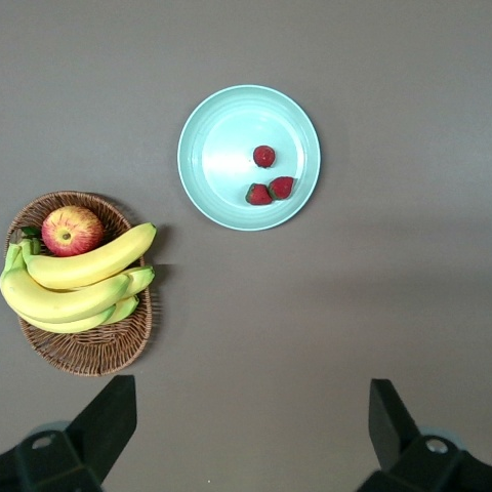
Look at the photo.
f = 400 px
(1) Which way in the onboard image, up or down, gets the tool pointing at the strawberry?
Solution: Up from the camera's view.
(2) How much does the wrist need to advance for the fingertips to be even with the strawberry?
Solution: 395 mm more.
